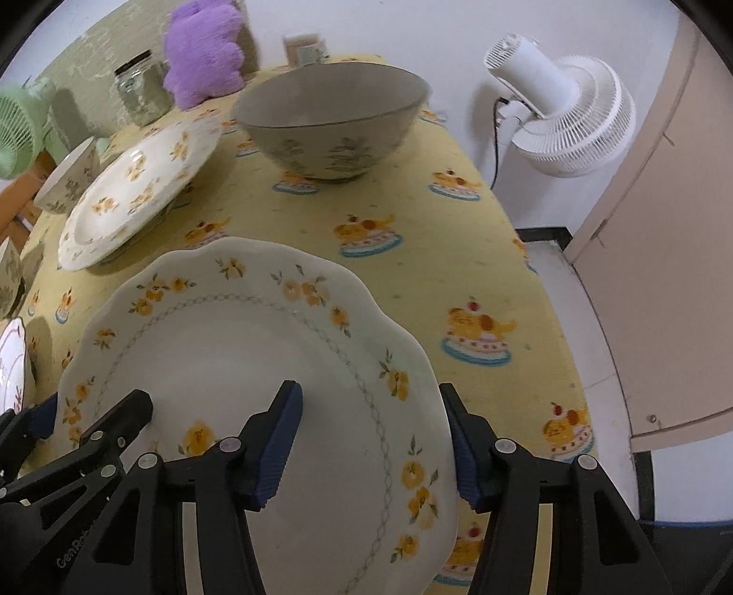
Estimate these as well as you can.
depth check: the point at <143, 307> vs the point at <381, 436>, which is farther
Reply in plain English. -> Looking at the point at <143, 307> and the point at <381, 436>, the one further back is the point at <143, 307>.
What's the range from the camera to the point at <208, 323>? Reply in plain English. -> The point at <208, 323> has a depth from the camera of 13.4 cm.
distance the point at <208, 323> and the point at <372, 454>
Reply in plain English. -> A straight line from the point at <208, 323> to the point at <372, 454> would be 10.2 cm long.
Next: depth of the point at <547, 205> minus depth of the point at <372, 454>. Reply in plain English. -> Behind the point at <372, 454>, at a greater camera distance, sits the point at <547, 205>, by 79.2 cm.
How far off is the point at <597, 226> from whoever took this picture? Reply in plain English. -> The distance between the lens and the point at <597, 226> is 81.8 cm.
